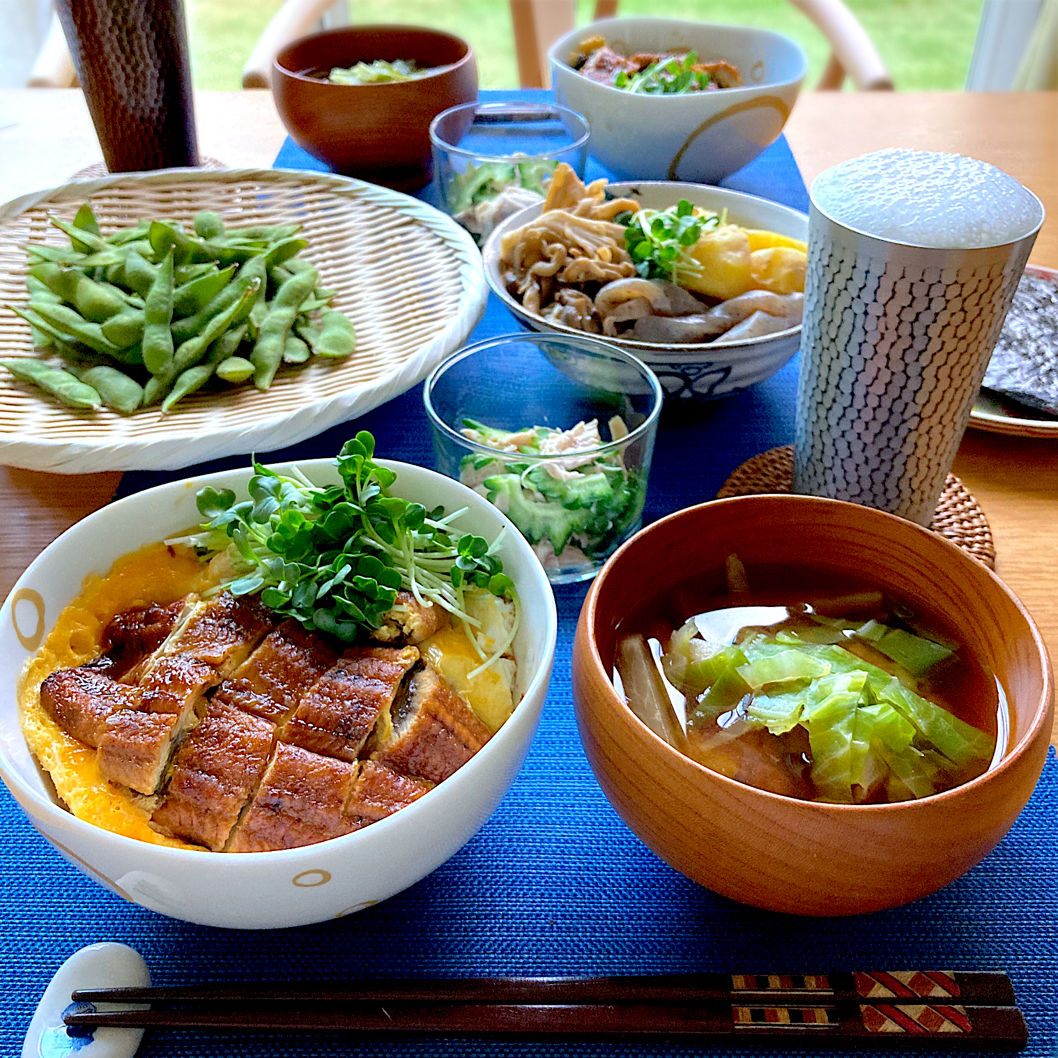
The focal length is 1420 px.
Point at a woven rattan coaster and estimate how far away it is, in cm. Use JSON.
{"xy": [945, 519], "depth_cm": 50.6}
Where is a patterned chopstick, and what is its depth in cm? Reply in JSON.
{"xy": [605, 1008], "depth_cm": 36.6}
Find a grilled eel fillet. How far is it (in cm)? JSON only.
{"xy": [264, 727], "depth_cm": 38.8}
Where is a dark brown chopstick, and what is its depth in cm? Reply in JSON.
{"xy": [620, 1023], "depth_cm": 36.3}
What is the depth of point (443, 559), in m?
0.44
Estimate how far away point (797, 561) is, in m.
0.43
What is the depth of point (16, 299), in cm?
58.8
